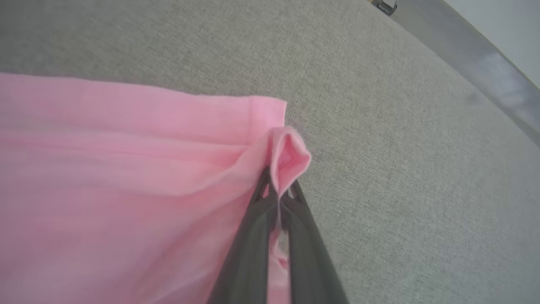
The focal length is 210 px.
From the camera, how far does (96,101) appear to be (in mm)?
100

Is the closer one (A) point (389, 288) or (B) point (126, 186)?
(B) point (126, 186)

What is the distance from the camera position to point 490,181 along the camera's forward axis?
7.22 inches

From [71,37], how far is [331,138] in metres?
0.159

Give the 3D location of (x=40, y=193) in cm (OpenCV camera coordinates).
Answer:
(-10.3, 1.9, 8.8)

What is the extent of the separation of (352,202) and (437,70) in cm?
15.6

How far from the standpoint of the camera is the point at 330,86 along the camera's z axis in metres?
0.147

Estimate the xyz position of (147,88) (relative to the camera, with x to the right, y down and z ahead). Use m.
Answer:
(-0.064, -0.033, 0.108)

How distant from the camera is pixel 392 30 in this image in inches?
7.12

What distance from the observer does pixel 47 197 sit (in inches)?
3.51

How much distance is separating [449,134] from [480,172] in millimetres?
48

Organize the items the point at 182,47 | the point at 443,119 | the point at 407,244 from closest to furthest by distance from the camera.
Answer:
the point at 182,47
the point at 407,244
the point at 443,119

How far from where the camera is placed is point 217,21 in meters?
0.131

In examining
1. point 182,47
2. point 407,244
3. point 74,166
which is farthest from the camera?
point 407,244

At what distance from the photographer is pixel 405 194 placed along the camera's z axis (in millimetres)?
150

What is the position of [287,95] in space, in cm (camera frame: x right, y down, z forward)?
(1.1, -3.6, 13.6)

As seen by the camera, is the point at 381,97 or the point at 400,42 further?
the point at 400,42

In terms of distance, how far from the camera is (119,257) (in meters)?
0.095

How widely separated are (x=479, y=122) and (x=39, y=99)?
325 mm

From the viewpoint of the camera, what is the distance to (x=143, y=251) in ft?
0.320

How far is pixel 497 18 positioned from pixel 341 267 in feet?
3.060

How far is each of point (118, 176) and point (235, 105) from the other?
0.068 metres

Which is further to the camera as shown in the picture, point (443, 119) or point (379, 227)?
point (443, 119)
